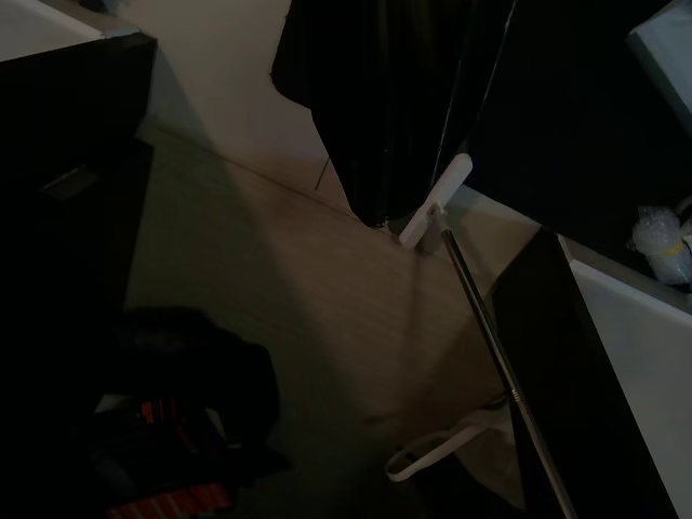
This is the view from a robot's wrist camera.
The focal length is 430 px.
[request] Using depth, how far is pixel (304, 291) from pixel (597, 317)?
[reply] Roughly 0.579 m.
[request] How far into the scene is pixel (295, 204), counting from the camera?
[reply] Roughly 0.861 m.
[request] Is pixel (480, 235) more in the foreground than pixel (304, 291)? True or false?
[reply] True.
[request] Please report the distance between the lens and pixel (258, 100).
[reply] Roughly 0.764 m.
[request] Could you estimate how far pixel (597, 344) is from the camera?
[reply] Roughly 0.570 m.
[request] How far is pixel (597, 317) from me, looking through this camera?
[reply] Roughly 0.629 m.
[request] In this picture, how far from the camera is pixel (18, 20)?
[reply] Roughly 0.664 m.
